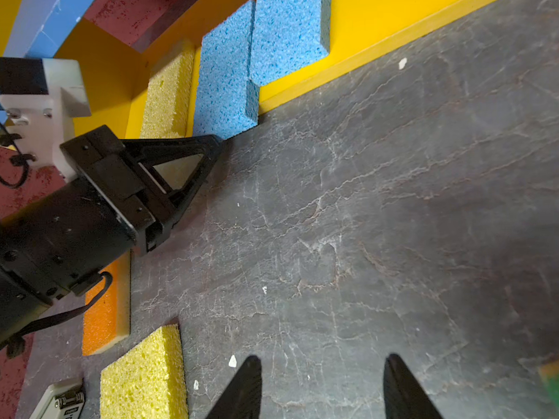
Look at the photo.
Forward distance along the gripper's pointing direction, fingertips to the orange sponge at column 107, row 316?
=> around 16.7 cm
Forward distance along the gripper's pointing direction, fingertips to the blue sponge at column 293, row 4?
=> around 21.5 cm
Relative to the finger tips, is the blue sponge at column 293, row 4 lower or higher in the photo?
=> higher
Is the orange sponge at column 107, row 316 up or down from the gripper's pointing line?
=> down
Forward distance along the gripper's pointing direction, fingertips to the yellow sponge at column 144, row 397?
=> around 9.2 cm
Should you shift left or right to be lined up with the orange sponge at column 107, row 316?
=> left
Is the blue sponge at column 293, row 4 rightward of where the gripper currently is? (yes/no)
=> no
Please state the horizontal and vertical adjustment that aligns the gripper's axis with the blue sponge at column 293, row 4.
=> 2.1 cm left, 12.5 cm up
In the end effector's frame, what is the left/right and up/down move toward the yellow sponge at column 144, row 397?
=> 15.4 cm left, 16.1 cm down
